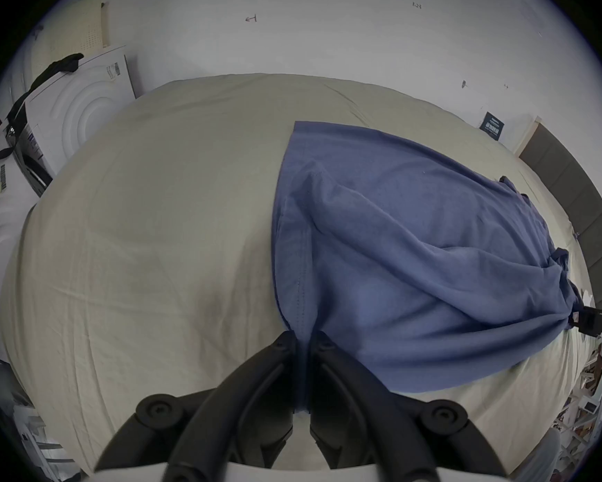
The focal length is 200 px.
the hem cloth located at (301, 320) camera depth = 11.6 cm
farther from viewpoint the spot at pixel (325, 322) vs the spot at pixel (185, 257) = the spot at pixel (185, 257)
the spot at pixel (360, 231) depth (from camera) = 14.8 cm
